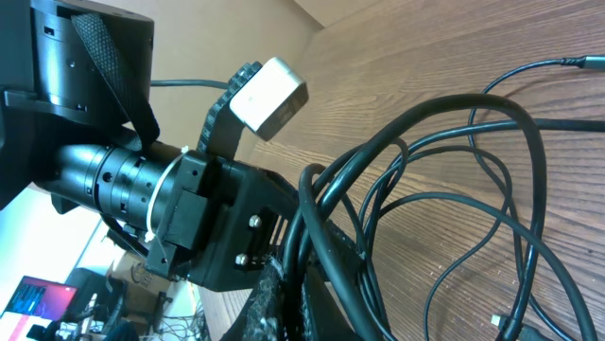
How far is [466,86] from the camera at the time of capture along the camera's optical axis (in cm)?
37.2

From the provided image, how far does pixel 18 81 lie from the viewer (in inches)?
6.13

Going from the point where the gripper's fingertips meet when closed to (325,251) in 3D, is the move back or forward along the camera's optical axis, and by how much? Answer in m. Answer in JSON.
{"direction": "back", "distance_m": 0.020}

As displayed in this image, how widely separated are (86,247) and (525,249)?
12.561 ft

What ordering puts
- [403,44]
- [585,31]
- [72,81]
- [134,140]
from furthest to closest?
[403,44] > [585,31] > [134,140] > [72,81]

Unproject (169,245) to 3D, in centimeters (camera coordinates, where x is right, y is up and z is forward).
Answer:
(-6.2, -3.7, 14.6)

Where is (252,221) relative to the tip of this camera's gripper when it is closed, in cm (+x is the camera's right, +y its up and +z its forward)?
(-2.5, 0.7, 6.7)

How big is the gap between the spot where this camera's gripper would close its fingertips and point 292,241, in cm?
1.7

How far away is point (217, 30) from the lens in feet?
2.783

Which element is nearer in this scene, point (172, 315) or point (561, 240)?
point (561, 240)

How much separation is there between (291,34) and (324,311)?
984 millimetres

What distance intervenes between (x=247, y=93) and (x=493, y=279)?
0.817ft

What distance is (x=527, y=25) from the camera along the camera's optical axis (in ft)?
1.116

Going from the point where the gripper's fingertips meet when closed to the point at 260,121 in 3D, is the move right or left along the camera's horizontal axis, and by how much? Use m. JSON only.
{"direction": "left", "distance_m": 0.023}

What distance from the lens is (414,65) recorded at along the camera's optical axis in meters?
0.475

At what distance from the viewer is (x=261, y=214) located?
0.165 m

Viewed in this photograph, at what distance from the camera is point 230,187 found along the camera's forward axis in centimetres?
16.4

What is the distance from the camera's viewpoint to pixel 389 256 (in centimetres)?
35.1

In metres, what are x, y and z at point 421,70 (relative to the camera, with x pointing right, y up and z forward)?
(0.181, 0.147, 0.456)

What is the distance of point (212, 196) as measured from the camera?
0.158 meters

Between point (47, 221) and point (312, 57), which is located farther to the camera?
point (47, 221)

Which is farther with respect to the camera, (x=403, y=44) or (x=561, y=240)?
(x=403, y=44)

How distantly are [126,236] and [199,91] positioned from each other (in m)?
0.729

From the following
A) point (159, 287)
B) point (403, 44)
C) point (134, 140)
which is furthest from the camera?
point (159, 287)

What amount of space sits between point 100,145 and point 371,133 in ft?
1.265

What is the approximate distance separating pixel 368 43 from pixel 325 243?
638 millimetres

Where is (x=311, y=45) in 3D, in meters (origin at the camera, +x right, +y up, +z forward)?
(0.035, 0.375, 0.935)
